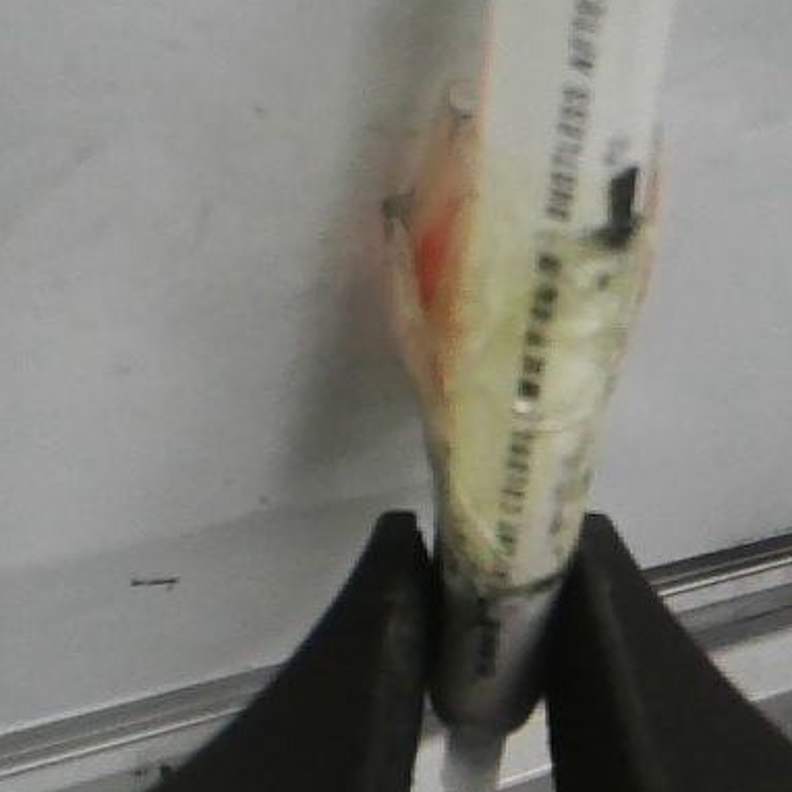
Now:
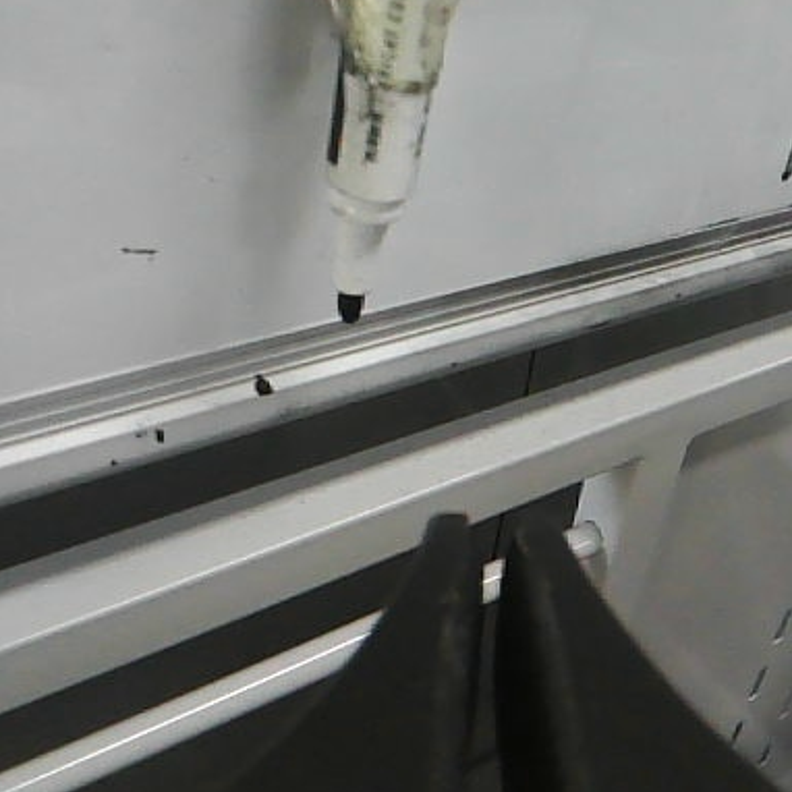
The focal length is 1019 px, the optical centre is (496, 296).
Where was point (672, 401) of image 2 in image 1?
out of view
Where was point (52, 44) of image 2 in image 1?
[38, 375]
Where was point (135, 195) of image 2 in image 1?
[151, 530]
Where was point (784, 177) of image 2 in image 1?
out of view
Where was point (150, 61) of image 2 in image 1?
[184, 383]
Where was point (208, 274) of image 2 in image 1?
[246, 599]
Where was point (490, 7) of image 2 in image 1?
[683, 288]
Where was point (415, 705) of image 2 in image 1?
on the gripper
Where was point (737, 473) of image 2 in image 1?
out of view
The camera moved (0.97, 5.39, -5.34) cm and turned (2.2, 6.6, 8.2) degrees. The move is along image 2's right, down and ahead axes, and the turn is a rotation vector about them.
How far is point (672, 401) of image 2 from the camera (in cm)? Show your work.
Match in image 1: out of view, so can't triangulate
Depth by eye ~ 28.9 cm
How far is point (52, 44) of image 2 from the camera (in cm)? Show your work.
Match in image 1: (38, 375)
Lens distortion: small
Without the rotation = (38, 375) rotated by (-2.2, -6.6, -8.2) degrees = (-94, 498)
Shift in y = 498 - 44 = 454 px
Pixels from centre = 498 - 296 = 202 px
Depth = (focal length * move down - pixels from centre * move ahead) / shift = (1019 * 5.39 - 202 * (-5.34)) / 454 = (5492.41 - (-1078.68)) / 454 = 6571.09 / 454 = 14.5 cm
